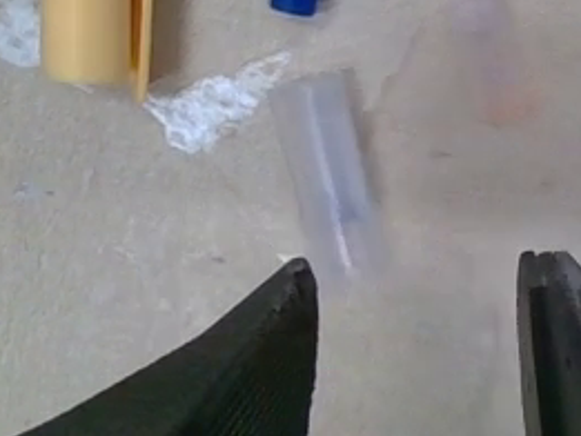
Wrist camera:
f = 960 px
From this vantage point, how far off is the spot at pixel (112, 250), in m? From the lens, the spot at pixel (112, 250) is about 0.21 metres away.
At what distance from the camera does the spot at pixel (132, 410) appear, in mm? Looking through the camera, the spot at pixel (132, 410) is about 92 millimetres away.
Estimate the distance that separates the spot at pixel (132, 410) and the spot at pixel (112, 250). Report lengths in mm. As the crow flies, the spot at pixel (132, 410) to the spot at pixel (112, 250) is 117 millimetres.
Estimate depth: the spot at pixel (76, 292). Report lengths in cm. Along the camera's viewing axis, the spot at pixel (76, 292) is 21 centimetres out.
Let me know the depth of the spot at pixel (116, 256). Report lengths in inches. The distance from the camera to the spot at pixel (116, 256) is 8 inches.
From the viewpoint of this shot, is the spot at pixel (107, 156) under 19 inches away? yes
